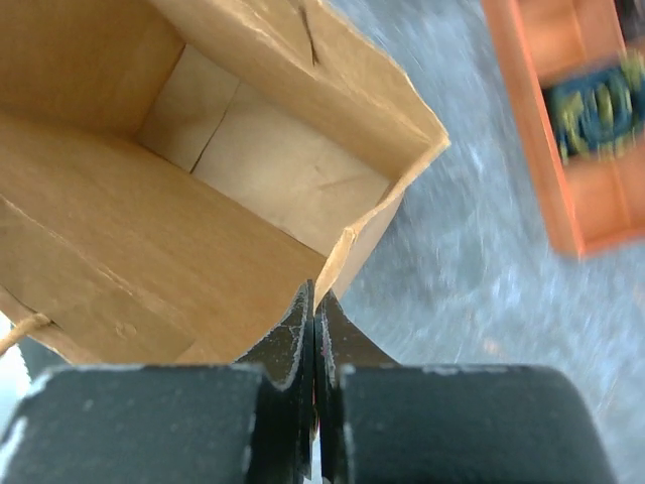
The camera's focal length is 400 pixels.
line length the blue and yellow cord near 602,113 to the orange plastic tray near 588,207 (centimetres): 10
